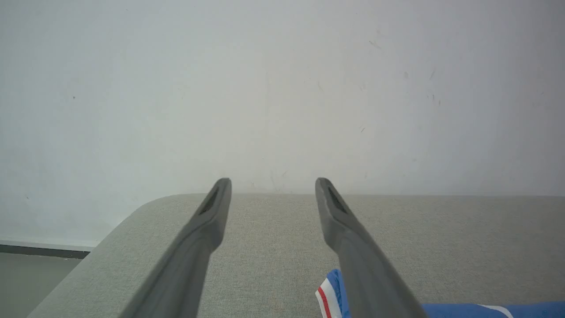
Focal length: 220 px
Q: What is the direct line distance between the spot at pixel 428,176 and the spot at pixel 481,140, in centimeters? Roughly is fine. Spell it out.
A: seventeen centimetres
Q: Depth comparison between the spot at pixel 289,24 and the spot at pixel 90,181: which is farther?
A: the spot at pixel 90,181
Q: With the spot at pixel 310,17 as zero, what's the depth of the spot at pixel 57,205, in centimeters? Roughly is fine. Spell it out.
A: twenty-four centimetres
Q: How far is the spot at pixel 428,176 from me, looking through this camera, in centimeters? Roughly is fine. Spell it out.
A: sixty-two centimetres
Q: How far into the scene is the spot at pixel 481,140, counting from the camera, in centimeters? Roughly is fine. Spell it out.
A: fifty-seven centimetres
